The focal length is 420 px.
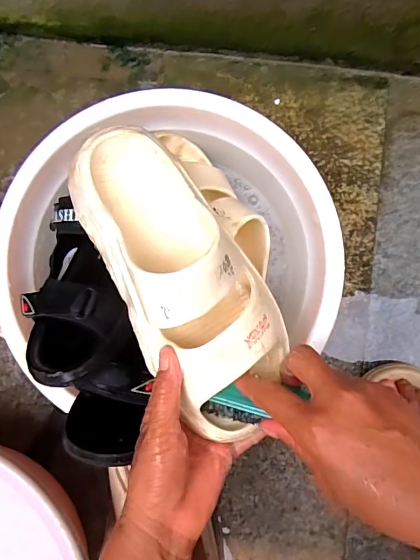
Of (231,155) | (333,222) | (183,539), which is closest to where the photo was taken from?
(183,539)

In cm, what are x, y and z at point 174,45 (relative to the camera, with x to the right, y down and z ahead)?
(-4.7, -30.5, 54.9)

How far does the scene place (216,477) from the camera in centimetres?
32.8

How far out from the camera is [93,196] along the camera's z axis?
34.0 cm

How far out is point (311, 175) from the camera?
0.425m

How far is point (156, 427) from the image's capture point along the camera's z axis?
312 mm

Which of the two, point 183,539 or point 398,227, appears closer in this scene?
point 183,539

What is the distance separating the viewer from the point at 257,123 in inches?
16.95

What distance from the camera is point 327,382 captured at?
278 mm

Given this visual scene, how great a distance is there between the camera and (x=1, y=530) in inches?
23.06

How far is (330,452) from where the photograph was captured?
10.02 inches

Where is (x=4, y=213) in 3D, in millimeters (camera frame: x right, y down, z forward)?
(-211, -68, 432)

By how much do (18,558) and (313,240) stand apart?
1.925 feet

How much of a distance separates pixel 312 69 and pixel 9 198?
410mm

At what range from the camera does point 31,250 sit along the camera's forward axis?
463mm

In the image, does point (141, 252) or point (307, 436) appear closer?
point (307, 436)

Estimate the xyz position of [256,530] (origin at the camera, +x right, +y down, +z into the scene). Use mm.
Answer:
(58, 313, 527)

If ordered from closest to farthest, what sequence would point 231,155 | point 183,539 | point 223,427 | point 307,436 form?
1. point 307,436
2. point 183,539
3. point 223,427
4. point 231,155

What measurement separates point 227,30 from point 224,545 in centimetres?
62.2

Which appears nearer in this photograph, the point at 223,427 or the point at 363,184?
the point at 223,427

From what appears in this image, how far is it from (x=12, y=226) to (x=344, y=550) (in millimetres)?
539

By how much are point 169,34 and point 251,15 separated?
11.4cm

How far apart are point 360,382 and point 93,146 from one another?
0.892ft
